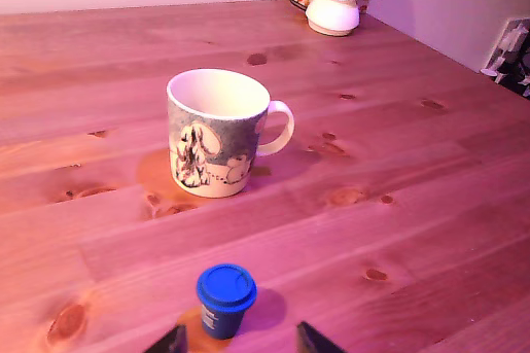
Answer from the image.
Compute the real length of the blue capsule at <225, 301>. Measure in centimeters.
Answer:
4.9cm.
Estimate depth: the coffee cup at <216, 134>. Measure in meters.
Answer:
I'd say 0.354m.
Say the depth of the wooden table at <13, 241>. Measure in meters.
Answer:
Close to 0.341m.
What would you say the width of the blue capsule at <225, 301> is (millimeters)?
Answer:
I'd say 32mm.
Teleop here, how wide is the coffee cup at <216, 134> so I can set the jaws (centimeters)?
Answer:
The coffee cup at <216, 134>: about 11.0cm.
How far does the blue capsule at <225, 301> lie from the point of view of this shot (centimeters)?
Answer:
Roughly 26.8cm.
